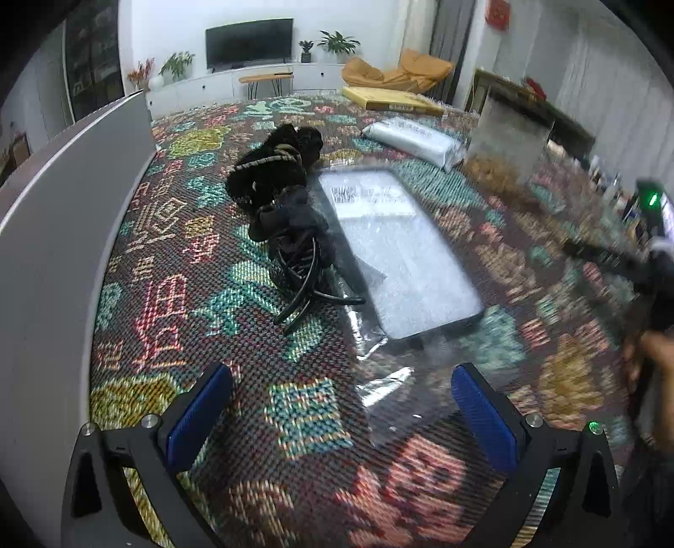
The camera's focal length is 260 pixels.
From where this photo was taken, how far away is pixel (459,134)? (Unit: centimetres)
roughly 39.3 cm
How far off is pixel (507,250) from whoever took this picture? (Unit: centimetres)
roughly 20.5 cm
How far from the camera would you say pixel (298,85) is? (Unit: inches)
roughly 83.9 in
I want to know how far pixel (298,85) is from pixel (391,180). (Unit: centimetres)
roughly 288.1 cm
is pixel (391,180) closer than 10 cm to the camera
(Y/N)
N
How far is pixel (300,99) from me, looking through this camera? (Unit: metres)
roughly 0.427 m
